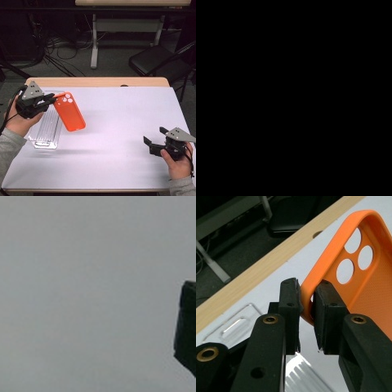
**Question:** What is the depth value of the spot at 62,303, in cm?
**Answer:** ~23.1 cm

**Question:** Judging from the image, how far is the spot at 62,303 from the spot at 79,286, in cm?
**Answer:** ~2.1 cm

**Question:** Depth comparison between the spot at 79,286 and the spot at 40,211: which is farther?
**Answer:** the spot at 40,211

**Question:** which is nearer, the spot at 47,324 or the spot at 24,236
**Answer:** the spot at 47,324

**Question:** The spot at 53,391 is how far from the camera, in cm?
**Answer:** ~18.5 cm

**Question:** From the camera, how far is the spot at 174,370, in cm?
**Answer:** ~20.7 cm

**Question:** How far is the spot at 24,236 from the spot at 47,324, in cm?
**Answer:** ~9.5 cm

